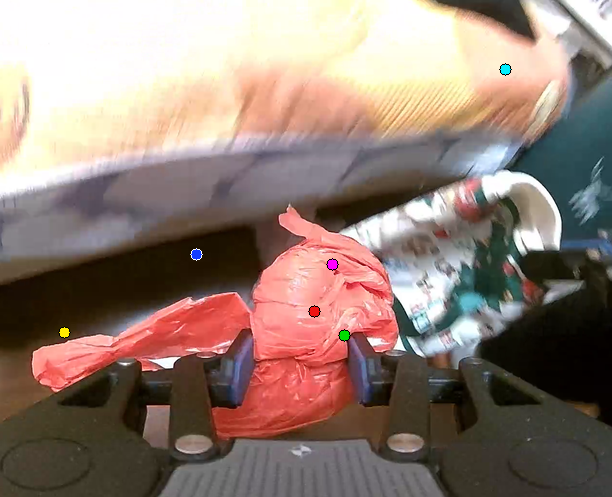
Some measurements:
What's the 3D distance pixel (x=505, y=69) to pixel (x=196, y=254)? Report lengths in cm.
Approximately 49.1 cm.

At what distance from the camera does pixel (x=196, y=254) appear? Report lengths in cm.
Approximately 55.0 cm.

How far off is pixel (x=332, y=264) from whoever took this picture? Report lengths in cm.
Approximately 15.3 cm.

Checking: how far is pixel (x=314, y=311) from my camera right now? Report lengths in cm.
Approximately 13.9 cm.

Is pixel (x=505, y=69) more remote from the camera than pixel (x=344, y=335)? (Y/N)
Y.

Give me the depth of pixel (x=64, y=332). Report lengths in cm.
Approximately 44.9 cm.

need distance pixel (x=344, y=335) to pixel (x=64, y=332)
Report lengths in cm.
Approximately 50.2 cm.

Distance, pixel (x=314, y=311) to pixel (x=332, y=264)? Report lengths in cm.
Approximately 2.4 cm.

